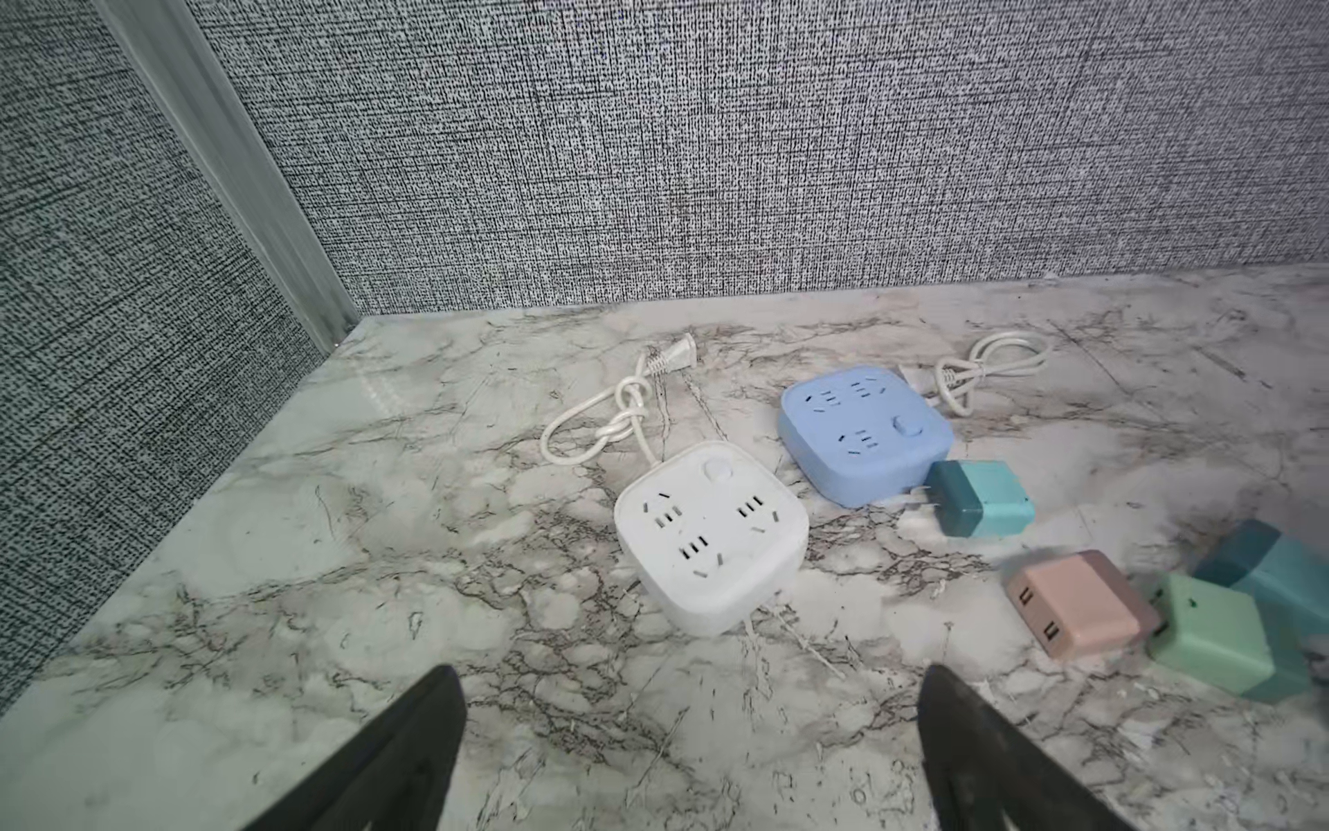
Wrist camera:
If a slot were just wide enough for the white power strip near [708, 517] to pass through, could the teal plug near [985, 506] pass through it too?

yes

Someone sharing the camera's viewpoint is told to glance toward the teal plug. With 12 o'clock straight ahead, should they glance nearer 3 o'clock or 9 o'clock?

3 o'clock

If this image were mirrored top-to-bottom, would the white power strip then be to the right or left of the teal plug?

left

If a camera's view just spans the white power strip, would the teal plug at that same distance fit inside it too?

yes

